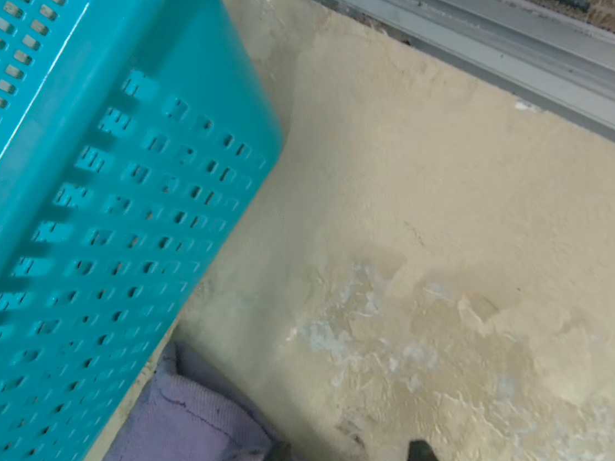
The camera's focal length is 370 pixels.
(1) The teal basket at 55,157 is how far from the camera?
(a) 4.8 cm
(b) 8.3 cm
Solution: (b)
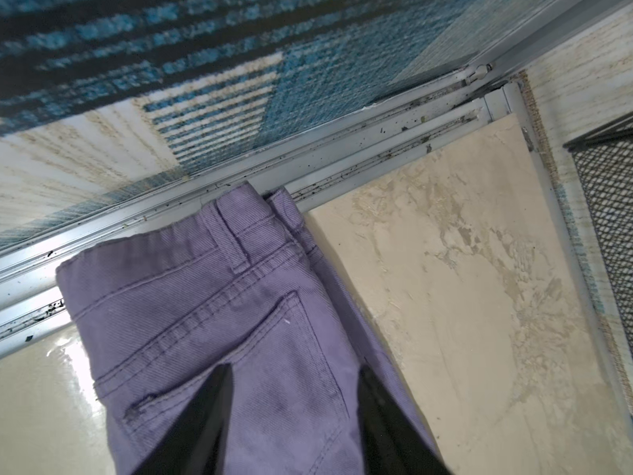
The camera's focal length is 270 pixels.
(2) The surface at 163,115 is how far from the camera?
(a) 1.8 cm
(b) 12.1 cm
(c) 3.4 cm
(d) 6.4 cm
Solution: (b)
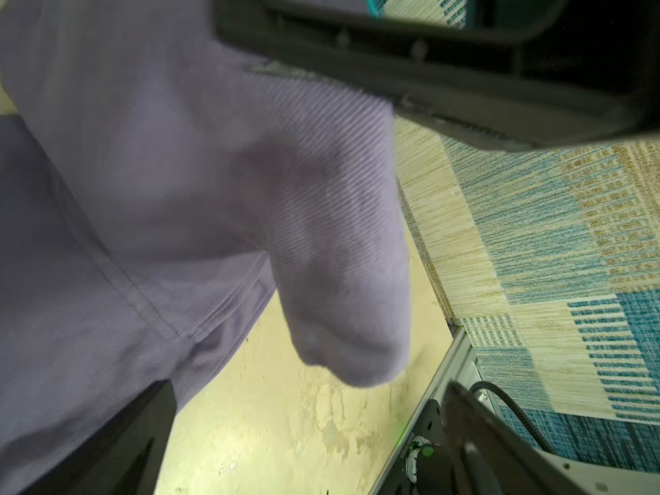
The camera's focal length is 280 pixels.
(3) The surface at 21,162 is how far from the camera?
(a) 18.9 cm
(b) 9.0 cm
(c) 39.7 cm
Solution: (a)
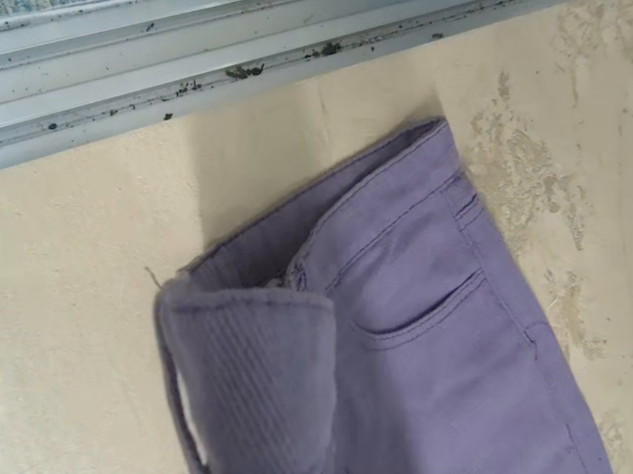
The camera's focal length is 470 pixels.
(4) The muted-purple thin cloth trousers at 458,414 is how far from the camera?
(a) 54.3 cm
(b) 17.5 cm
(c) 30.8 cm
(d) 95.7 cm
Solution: (c)
